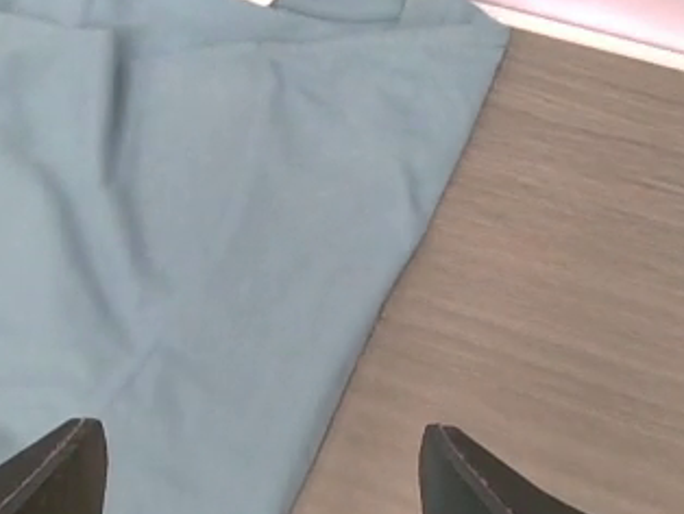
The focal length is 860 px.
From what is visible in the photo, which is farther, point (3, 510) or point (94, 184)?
point (94, 184)

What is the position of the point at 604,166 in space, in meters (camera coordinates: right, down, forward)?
(0.120, -0.041, 0.407)

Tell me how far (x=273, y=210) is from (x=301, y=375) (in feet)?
0.27

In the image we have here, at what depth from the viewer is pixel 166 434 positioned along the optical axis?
0.39m

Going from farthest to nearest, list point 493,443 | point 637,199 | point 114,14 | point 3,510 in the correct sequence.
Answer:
point 114,14 → point 637,199 → point 493,443 → point 3,510

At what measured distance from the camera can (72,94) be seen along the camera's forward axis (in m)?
0.44

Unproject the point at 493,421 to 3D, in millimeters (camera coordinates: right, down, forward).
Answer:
(66, 73, 377)

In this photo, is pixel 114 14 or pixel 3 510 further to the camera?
pixel 114 14

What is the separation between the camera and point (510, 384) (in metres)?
0.38

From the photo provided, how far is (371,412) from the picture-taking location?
38.3 cm

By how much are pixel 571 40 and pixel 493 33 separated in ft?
0.12

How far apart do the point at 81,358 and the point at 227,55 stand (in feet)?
0.55

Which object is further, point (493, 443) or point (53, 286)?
point (53, 286)

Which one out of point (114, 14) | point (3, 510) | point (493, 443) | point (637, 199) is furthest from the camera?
point (114, 14)

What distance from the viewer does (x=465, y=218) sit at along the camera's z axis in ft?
1.33

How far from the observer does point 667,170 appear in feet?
1.32

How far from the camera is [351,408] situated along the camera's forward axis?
1.261 feet

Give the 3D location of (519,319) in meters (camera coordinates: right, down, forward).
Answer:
(0.079, 0.028, 0.389)

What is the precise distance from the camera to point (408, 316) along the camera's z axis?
39.4cm

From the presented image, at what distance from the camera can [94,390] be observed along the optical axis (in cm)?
39.6

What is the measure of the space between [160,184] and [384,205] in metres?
0.11

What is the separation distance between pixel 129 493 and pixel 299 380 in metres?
0.10

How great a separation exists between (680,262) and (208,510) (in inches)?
9.38
